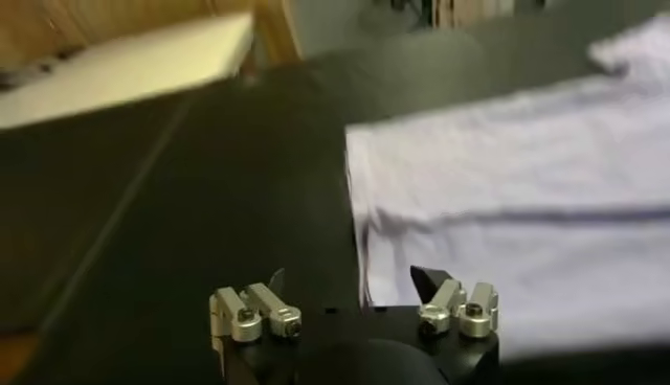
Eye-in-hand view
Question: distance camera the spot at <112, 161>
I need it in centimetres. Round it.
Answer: approx. 52cm

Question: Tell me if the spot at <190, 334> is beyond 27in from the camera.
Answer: no

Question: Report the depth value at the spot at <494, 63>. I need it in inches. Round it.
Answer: approx. 20in

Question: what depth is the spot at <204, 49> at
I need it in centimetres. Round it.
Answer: approx. 81cm

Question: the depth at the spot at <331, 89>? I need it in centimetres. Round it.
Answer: approx. 54cm

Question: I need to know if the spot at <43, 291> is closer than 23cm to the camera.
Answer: no

